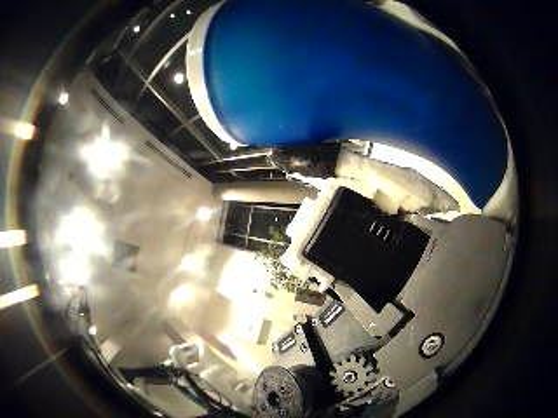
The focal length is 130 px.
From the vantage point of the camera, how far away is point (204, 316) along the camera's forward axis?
297.6cm

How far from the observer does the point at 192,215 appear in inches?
131.35

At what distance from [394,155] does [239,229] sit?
4203 mm

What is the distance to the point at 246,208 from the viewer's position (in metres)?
4.345

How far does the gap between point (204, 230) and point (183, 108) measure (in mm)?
3256

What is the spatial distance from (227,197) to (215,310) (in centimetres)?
344.6

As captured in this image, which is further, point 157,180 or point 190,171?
point 190,171

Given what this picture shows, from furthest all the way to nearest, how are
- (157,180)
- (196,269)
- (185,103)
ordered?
(196,269) → (157,180) → (185,103)

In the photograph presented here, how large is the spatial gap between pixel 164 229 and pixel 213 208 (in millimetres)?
1656

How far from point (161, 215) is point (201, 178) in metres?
1.603

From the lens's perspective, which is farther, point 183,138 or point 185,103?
point 183,138

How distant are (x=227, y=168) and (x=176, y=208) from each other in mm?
1730

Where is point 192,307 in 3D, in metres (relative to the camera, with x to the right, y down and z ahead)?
(-2.527, 3.016, 2.850)

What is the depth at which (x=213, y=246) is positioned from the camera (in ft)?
12.846

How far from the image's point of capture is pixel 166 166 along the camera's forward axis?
2640 mm

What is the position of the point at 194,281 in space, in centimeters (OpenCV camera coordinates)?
(-243.0, 219.8, 313.0)

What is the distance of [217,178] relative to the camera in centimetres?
405.4

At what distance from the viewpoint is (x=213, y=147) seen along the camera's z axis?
2902mm

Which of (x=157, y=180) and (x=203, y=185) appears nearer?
(x=157, y=180)

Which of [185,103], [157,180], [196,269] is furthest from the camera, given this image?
[196,269]

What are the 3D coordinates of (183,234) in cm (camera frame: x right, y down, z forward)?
(-251.9, 75.8, 305.8)

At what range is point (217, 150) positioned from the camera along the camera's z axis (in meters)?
2.991

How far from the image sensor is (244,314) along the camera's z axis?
2.835 meters
